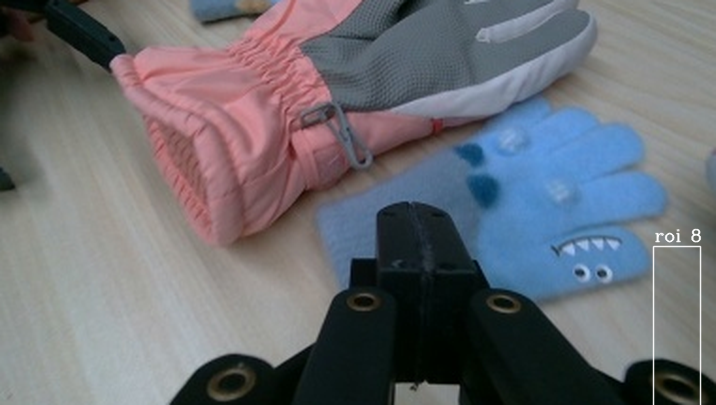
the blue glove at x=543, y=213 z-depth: 158 mm
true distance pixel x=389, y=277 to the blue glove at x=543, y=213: 107 mm
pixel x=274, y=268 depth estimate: 158 mm
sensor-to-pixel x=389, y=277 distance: 75 mm
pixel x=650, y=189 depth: 157 mm
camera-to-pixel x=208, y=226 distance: 152 mm
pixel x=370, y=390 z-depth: 51 mm
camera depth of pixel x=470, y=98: 165 mm
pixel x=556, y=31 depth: 173 mm
